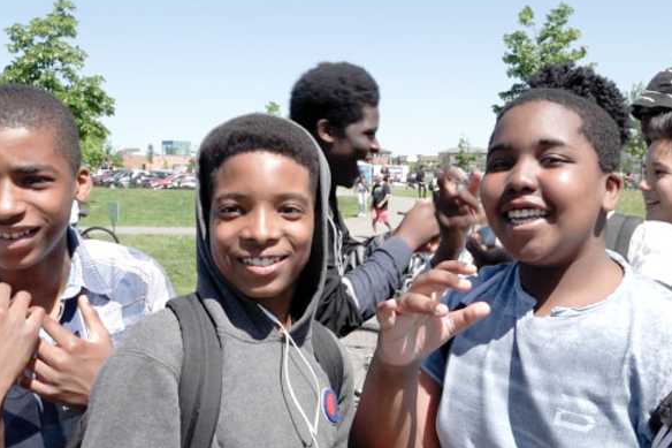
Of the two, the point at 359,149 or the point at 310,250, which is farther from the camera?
the point at 359,149

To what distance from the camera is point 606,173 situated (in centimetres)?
182

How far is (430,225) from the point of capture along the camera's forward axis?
2.89 m

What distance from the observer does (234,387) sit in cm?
161

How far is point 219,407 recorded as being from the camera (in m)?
1.55

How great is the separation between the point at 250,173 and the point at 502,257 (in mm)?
1469

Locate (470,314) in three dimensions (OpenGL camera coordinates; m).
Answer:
(0.34, -0.23, -1.68)

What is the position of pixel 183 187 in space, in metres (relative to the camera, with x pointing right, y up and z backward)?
(-12.63, 3.05, -55.98)

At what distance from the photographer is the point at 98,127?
2298 cm

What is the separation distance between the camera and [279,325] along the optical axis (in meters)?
1.83

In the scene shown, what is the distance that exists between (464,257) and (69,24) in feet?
71.0

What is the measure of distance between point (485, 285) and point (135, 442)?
1.05 m

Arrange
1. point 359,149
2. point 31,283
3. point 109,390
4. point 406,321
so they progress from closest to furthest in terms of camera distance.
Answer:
point 109,390
point 406,321
point 31,283
point 359,149

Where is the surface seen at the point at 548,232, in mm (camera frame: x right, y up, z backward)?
(546, -21, -1726)

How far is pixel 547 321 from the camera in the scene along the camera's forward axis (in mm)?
1719

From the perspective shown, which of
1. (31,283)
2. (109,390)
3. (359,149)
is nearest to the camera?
(109,390)

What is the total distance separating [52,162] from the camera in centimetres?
199

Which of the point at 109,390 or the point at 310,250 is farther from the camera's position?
the point at 310,250

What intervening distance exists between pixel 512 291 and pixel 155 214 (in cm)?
2475

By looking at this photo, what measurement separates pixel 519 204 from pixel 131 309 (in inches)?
49.5

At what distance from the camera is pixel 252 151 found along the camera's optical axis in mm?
1810

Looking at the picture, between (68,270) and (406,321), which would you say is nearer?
(406,321)

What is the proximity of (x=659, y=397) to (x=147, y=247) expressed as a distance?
1439 centimetres
